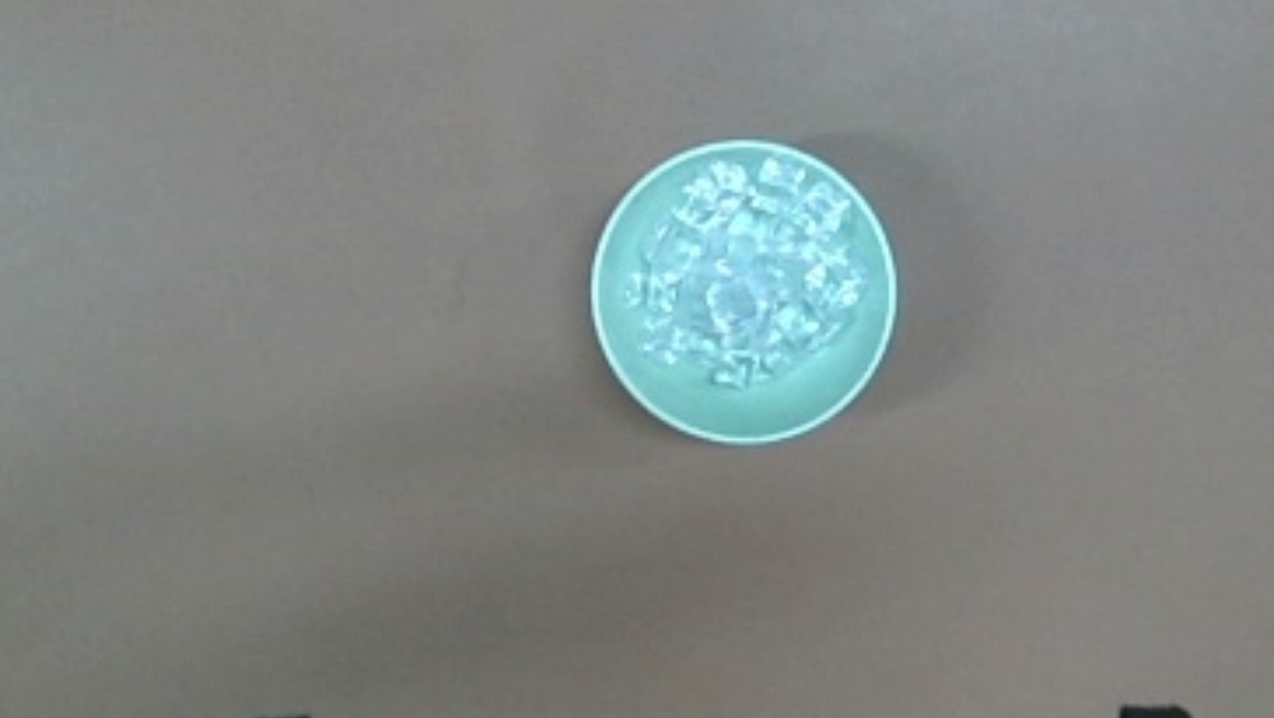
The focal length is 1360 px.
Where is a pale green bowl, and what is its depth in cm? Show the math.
Location: (789, 404)
Opposite edges: (743, 141), (743, 443)
Size in pixels = 443 − 141 = 302 px
Actual size ≈ 13.6 cm
Depth = focal length × actual size / size in pixels = 1360 × 13.6 / 302 = 61.2 cm
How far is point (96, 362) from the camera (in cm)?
66.2
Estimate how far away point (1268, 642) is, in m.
0.654
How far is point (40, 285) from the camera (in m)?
0.659
